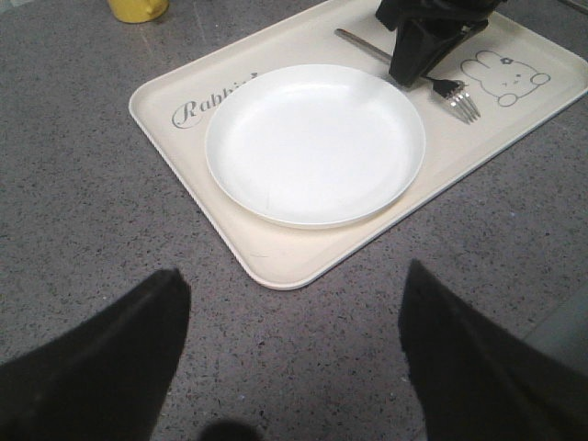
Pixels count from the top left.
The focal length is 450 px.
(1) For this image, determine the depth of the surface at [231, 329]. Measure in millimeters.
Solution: 303 millimeters from the camera.
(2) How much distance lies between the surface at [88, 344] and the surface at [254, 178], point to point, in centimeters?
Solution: Somewhere around 29.7 centimeters.
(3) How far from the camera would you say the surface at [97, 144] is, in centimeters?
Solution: Looks like 41.2 centimeters.
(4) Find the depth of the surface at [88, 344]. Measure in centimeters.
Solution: Maybe 7.8 centimeters.
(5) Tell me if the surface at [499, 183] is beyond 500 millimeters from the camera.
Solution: No.
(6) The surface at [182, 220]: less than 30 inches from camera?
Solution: Yes.
